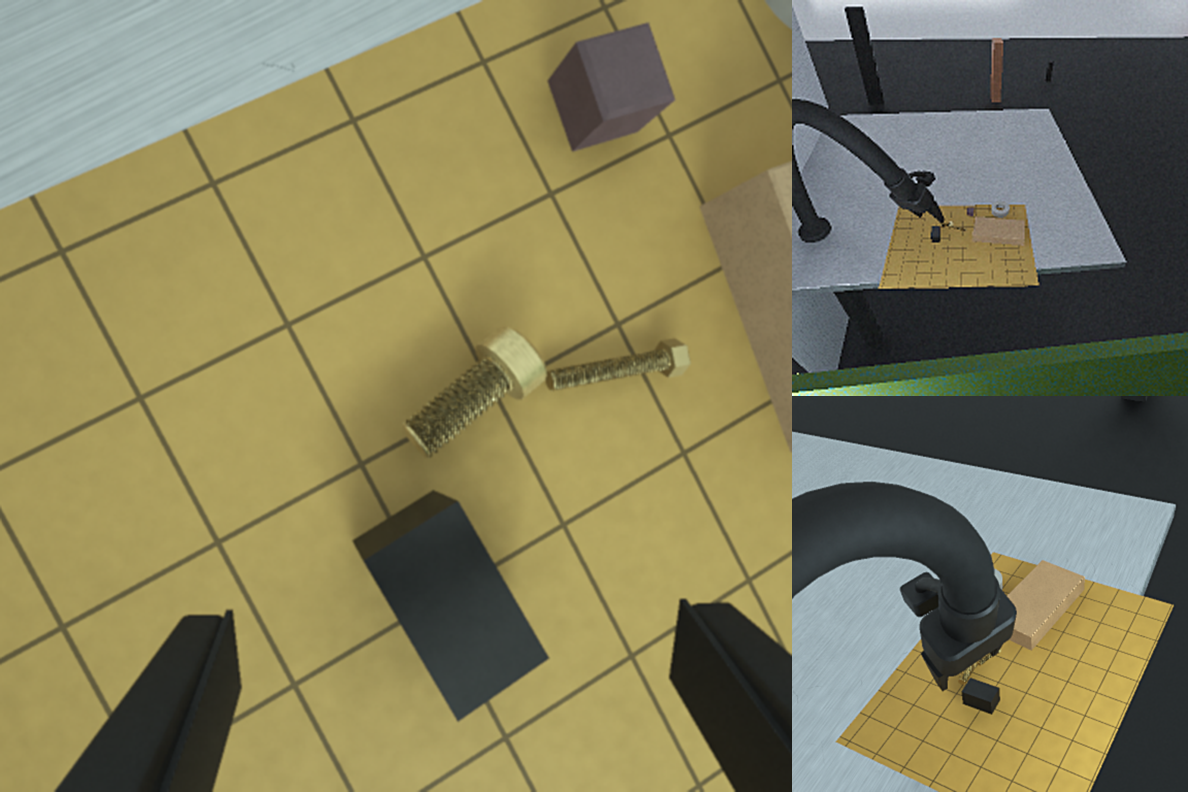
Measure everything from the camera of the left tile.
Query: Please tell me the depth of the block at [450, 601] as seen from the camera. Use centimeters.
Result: 14.9
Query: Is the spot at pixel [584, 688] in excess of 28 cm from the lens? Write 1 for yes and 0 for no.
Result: 0
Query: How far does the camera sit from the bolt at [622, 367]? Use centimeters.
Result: 18.0
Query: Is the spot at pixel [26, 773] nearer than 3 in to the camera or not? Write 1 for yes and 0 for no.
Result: 0
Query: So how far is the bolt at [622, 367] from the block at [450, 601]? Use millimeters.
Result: 81
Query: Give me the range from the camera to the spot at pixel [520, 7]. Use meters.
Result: 0.187
